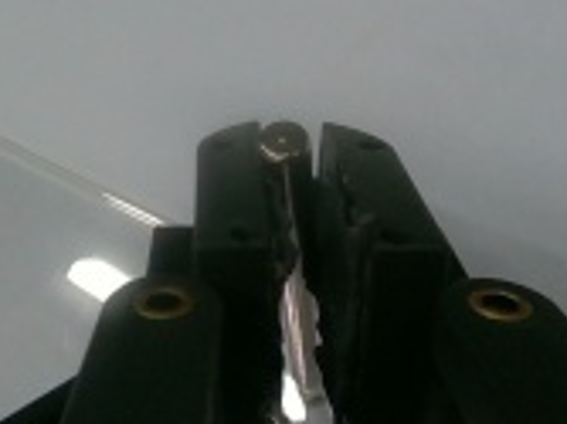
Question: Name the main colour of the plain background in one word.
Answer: Grey

Question: What depth does the camera see the spot at (510, 25) at in centimetres? Return JSON.
Answer: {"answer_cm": 17.8}

Question: how much farther is the spot at (127, 55) compared to the spot located at (280, 144)
[centimetres] Return JSON.
Answer: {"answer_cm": 9.0}

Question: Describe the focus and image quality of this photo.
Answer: The photo is blurry and low in resolution, with little detail in the dark areas.

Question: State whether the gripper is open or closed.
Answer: The gripper is nearly closed, with its jaws around a shiny metal object.

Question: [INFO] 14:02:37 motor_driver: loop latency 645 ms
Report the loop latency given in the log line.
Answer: The loop latency is 645 ms.

Question: How far would I have to move to get from the spot located at (280, 144) to the spot at (510, 25) in a straight line in centimetres? Return JSON.
Answer: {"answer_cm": 9.7}

Question: Tell me if the spot at (395, 364) is beyond 10 cm from the camera. Return JSON.
Answer: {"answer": false}

